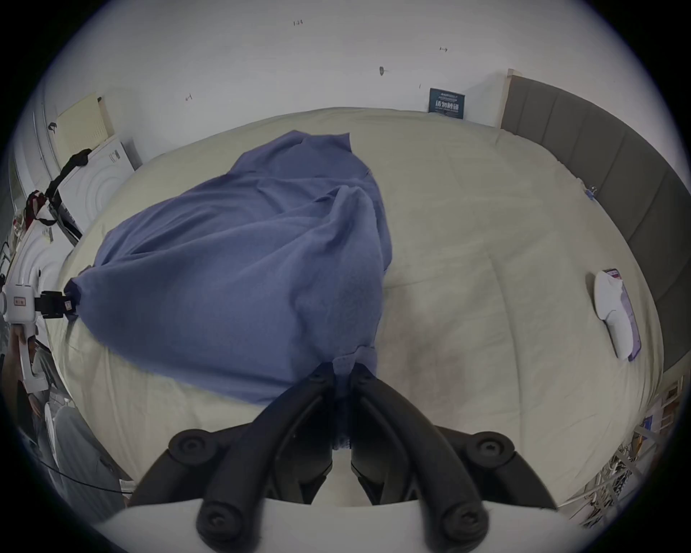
the spot at pixel (194,291) depth from viewpoint: 162 mm.
the spot at pixel (438,205) depth estimate: 225 mm.
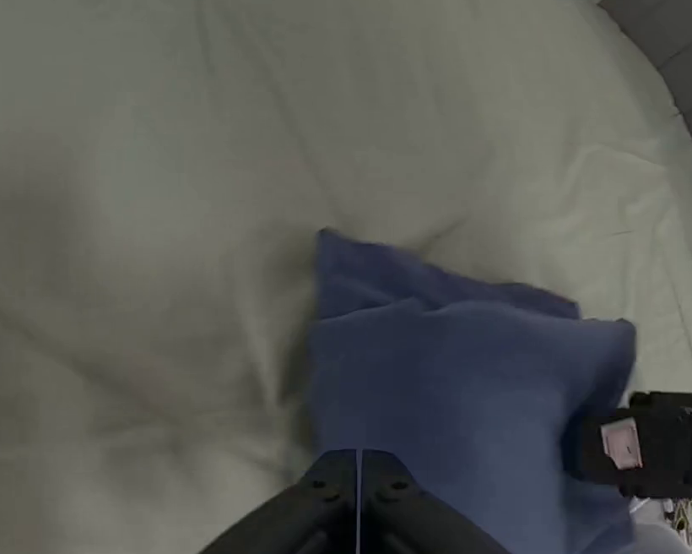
the spot at pixel (391,553) depth from viewpoint: 77 mm.
the spot at pixel (264,434) depth estimate: 163 mm.
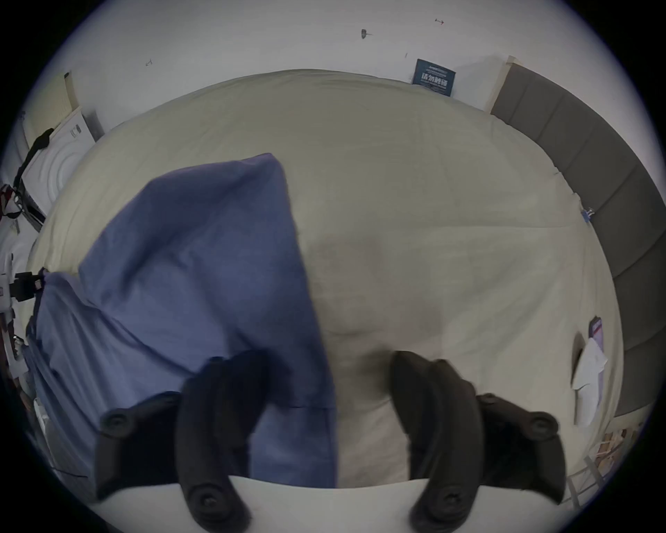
the spot at pixel (462,227) depth from viewpoint: 144 mm.
the spot at pixel (417,369) depth estimate: 79 mm.
